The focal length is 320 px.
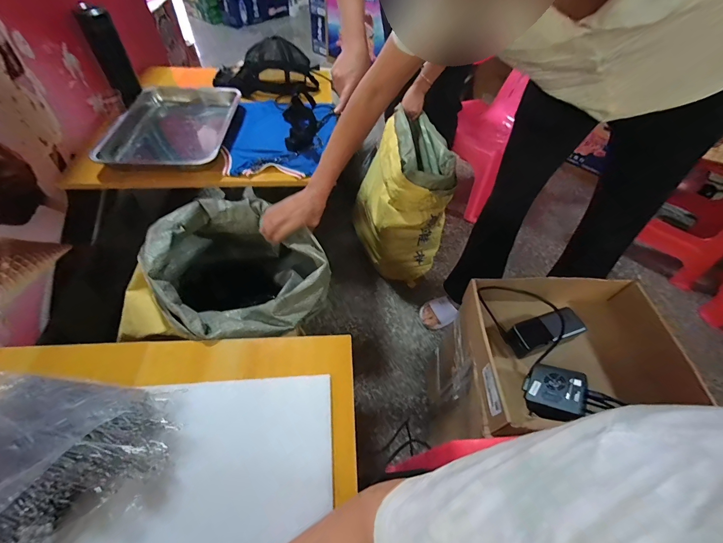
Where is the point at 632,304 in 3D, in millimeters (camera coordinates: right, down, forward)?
(585, 72, 686)

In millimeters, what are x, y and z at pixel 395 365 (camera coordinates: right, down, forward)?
(117, 324, 1103)

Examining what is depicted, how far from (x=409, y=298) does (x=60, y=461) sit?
109.1 centimetres

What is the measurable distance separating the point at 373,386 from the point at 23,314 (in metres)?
0.92

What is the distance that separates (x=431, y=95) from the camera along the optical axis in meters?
1.25

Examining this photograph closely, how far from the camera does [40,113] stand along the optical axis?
735 millimetres

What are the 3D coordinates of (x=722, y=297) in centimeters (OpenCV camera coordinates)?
(131.4, 9.5, 115.9)

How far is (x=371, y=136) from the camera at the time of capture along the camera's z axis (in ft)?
4.81

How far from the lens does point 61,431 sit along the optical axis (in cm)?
40.6

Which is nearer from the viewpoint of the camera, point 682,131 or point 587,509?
point 587,509

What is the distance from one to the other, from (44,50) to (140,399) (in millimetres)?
875

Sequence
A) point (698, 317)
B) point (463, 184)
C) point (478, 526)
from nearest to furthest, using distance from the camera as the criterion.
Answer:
point (478, 526) → point (698, 317) → point (463, 184)

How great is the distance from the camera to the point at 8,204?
662 mm

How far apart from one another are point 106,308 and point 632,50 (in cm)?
142.7

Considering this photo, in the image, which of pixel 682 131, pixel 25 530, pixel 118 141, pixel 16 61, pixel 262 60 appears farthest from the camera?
pixel 262 60

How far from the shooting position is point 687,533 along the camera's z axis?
0.372 feet

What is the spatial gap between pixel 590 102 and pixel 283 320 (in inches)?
27.44

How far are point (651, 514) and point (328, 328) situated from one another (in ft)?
3.68

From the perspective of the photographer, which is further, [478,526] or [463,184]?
[463,184]

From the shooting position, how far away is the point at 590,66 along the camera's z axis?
466 mm

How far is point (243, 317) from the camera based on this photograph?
60.1cm

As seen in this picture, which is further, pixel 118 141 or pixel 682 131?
pixel 118 141

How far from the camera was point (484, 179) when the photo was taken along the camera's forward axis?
1.35 m
